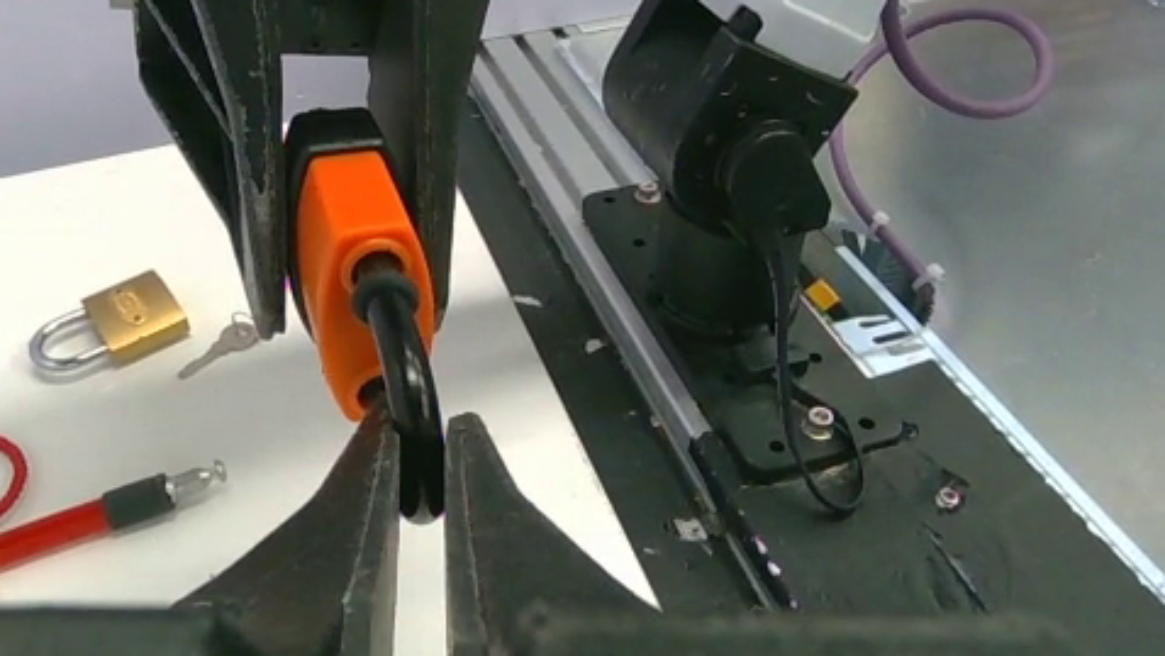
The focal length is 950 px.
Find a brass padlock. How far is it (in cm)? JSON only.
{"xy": [132, 315], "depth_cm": 46.0}
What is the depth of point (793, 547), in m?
0.35
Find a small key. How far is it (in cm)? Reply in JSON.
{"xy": [235, 340], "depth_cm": 46.0}
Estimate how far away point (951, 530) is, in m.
0.35
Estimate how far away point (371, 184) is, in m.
0.16
